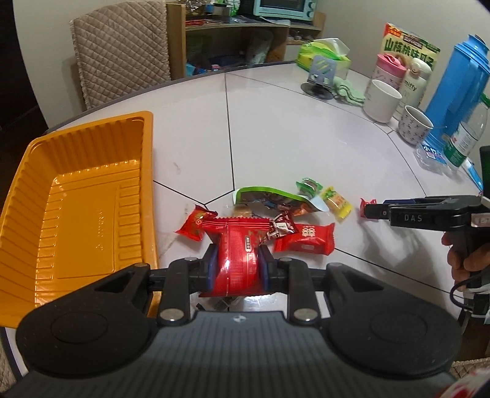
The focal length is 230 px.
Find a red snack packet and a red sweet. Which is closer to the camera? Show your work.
Red snack packet: pixel (312, 238), depth ~ 23.0 cm
Red sweet: pixel (237, 237), depth ~ 15.0 cm
Compare the depths: 15.0 < 23.0
Closer to the camera: red sweet
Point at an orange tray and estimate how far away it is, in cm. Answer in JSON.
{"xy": [77, 217], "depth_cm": 24.7}
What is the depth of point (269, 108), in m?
0.437
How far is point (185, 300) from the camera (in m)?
0.069
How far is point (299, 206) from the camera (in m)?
0.264
